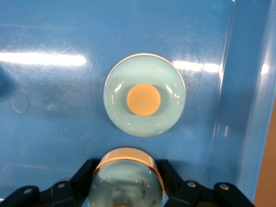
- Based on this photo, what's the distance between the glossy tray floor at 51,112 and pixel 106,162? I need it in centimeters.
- 6.6 centimeters
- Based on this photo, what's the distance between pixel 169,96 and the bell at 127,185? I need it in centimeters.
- 6.8 centimeters
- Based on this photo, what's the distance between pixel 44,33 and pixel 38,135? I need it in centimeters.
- 8.9 centimeters
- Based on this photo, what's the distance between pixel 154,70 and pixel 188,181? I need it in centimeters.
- 7.7 centimeters
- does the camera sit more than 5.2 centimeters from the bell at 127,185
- yes
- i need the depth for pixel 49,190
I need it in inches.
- 4.4 inches
